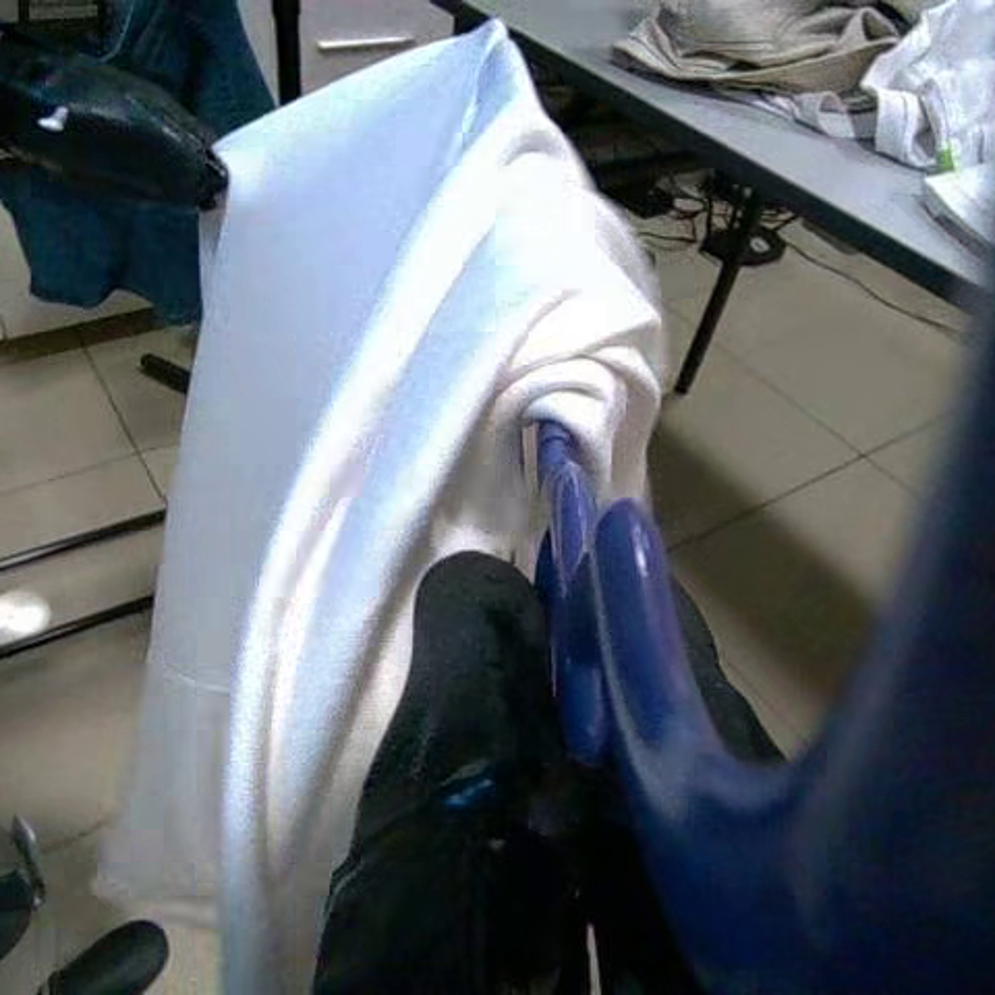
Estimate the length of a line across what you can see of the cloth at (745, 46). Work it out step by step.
Physical size ≈ 21.8 cm
Edge pixels: (614, 46), (890, 46)
Size in pixels = 890 - 614 = 276 px
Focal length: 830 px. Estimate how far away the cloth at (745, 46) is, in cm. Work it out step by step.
Distance from the camera = focal length * physical size / size in pixels = 830 * 21.8 / 276 = 65.6 cm
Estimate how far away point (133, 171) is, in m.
0.22
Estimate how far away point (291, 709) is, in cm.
9.6
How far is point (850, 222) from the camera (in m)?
0.57
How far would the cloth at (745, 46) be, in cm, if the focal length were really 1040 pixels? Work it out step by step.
Distance from the camera = focal length * physical size / size in pixels = 1040 * 21.8 / 276 = 82.1 cm
